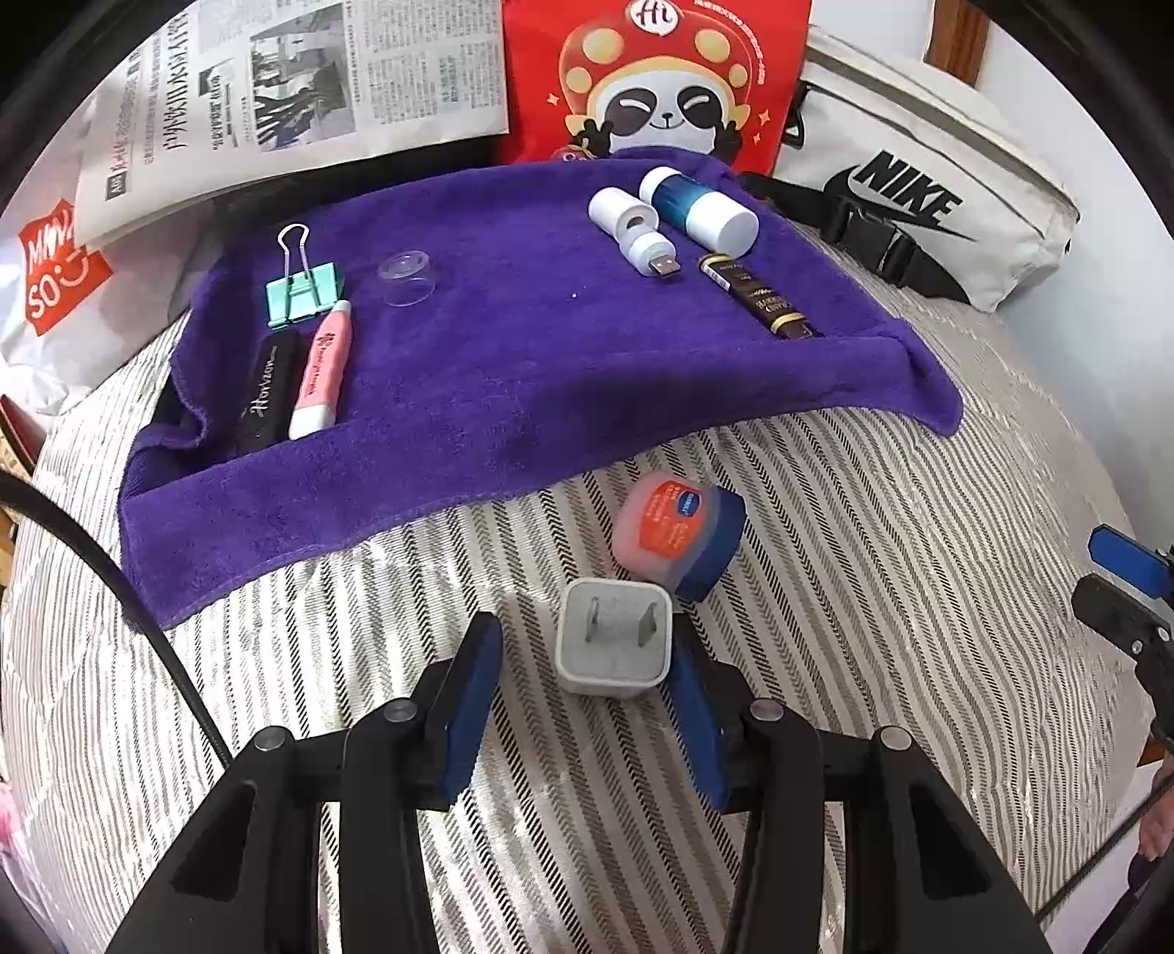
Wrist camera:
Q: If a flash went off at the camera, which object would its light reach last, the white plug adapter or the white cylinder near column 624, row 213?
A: the white cylinder
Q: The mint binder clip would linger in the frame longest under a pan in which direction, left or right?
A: left
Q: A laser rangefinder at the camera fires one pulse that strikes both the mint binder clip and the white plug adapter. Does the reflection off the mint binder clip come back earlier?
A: no
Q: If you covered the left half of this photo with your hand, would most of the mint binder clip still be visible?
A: no
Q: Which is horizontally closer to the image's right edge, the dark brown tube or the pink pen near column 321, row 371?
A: the dark brown tube
